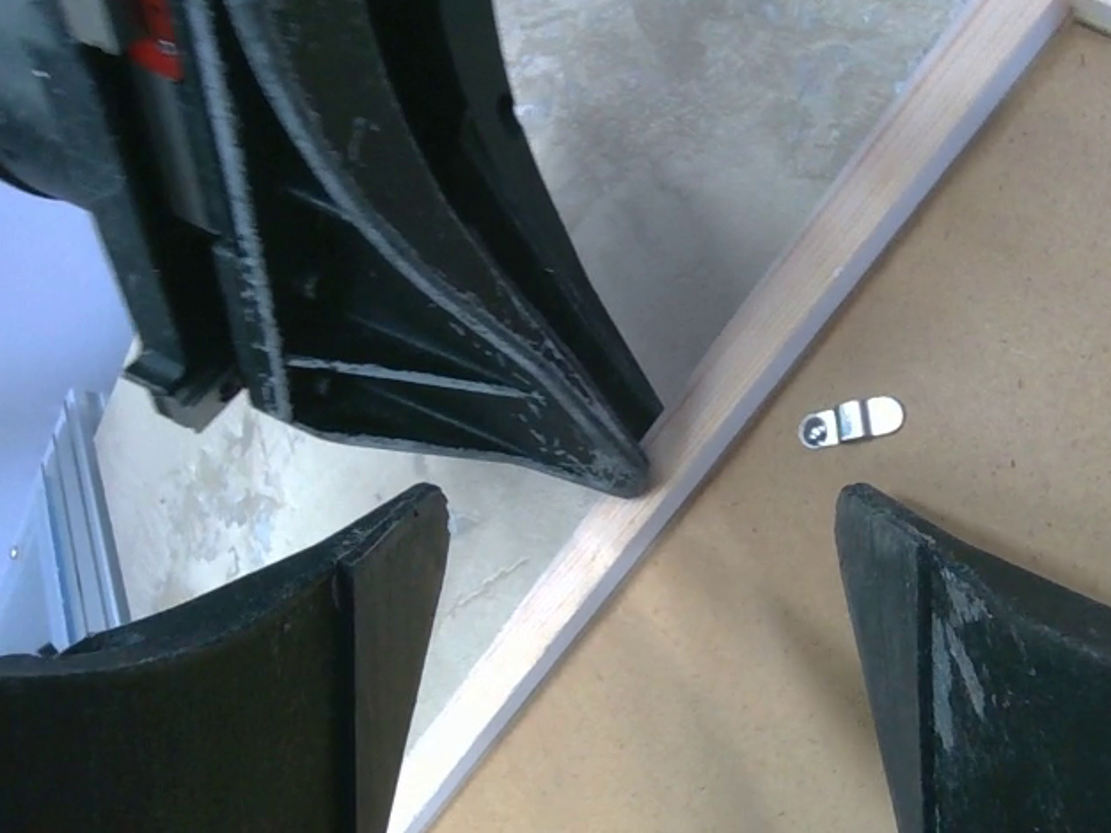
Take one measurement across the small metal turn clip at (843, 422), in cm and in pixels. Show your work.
Physical size ≈ 2.2 cm
Opposite edges: (800, 432), (902, 410)
Size in pixels = √((902 − 800)² + (432 − 410)²) = 104 px
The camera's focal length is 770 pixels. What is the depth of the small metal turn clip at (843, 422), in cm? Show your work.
Depth = focal length × physical size / size in pixels = 770 × 2.2 / 104 = 16.3 cm
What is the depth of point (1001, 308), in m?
0.144
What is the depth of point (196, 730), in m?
0.067
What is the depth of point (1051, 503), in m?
0.135
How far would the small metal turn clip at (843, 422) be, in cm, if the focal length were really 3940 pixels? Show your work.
Depth = focal length × physical size / size in pixels = 3940 × 2.2 / 104 = 83.3 cm
